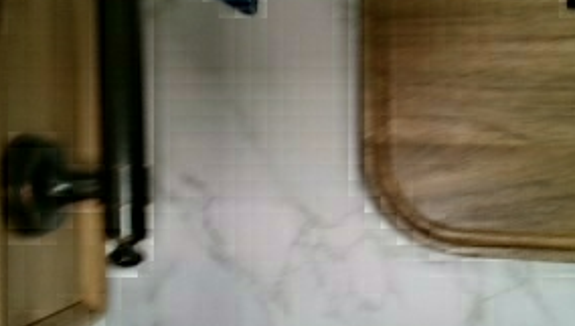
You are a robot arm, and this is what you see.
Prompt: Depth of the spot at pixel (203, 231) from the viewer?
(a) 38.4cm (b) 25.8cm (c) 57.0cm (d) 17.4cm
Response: a

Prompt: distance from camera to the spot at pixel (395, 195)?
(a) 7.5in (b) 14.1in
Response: b

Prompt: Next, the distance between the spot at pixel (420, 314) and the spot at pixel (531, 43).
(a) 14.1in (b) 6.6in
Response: b

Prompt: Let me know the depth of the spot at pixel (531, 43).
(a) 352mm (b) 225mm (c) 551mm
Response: a

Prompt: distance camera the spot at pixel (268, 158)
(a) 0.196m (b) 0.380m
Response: b

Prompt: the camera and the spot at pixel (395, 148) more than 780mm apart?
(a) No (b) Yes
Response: a

